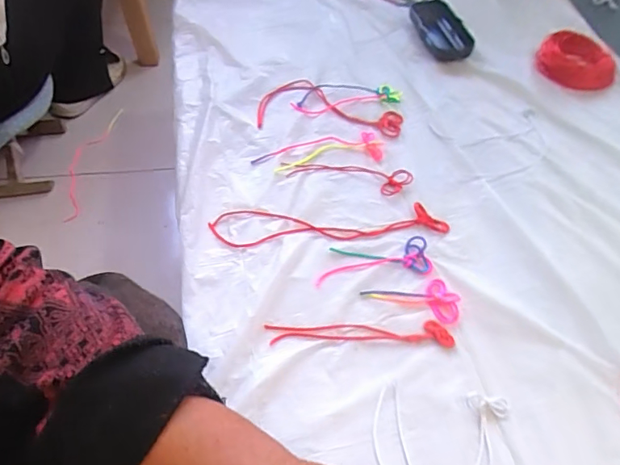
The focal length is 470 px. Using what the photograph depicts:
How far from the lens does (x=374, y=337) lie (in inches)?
15.04

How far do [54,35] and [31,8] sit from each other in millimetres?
75

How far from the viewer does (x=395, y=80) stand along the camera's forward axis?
0.58 m

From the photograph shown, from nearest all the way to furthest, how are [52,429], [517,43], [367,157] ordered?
[52,429] → [367,157] → [517,43]

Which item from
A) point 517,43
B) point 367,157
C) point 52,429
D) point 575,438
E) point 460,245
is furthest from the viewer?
point 517,43

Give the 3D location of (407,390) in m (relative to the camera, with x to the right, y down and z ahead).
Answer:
(0.073, 0.118, 0.355)

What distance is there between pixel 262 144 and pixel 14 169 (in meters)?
0.77

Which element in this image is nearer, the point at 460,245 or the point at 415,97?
the point at 460,245

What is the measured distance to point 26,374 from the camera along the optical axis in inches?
8.97

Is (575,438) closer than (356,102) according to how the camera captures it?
Yes

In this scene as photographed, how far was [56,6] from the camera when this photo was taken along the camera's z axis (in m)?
1.10

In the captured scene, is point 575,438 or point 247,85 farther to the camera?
point 247,85

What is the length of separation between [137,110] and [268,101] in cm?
75.1

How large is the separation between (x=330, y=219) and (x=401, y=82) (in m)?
0.23

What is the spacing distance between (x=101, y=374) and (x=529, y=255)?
14.03 inches

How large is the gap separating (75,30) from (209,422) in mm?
1220

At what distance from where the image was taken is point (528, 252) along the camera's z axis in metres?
0.42

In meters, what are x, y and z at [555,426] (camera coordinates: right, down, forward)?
(0.176, 0.139, 0.338)

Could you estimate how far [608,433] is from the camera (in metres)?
0.33

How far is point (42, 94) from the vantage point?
91.3 centimetres

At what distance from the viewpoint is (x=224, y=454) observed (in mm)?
213

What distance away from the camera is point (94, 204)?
1.03 metres

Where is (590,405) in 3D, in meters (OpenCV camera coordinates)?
(0.204, 0.126, 0.344)
